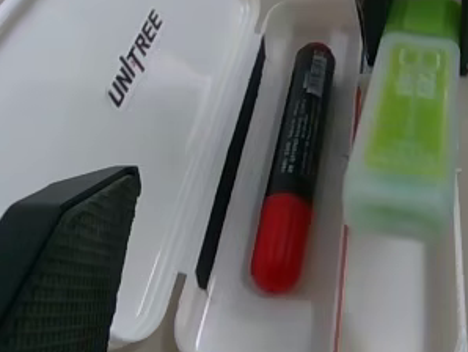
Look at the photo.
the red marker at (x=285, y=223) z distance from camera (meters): 0.214
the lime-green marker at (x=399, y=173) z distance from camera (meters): 0.162
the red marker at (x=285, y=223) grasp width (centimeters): 1.7
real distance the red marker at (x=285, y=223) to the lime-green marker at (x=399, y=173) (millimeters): 64
